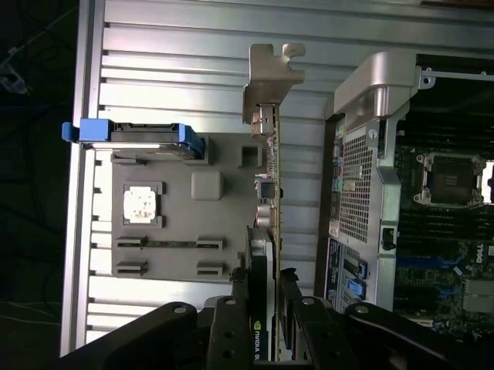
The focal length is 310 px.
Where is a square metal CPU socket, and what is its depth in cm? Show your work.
Pixel: (141, 196)
Endpoints: (142, 226), (143, 182)
Apparent size = sqrt((143 - 142)^2 + (226 - 182)^2) = 44 px
Real size ≈ 6.1 cm
Depth = focal length * real size / apparent size = 310 * 6.1 / 44 = 43.0 cm
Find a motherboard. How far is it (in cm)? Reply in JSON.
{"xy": [444, 153], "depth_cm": 41.9}
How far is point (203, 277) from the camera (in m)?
0.415
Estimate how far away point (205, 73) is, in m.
0.436
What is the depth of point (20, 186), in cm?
126.9
